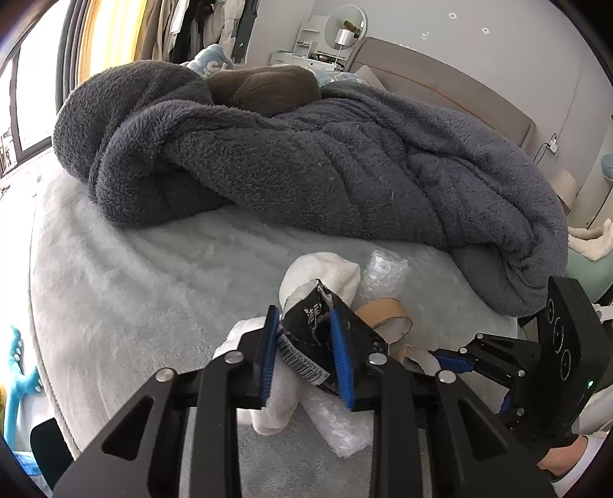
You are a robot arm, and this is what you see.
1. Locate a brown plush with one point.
(x=264, y=88)
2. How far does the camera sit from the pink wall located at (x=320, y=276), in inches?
The camera can't see the pink wall from here.
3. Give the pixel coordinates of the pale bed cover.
(x=134, y=276)
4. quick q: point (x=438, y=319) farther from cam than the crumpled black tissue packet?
yes
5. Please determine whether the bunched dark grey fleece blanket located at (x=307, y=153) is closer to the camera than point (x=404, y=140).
yes
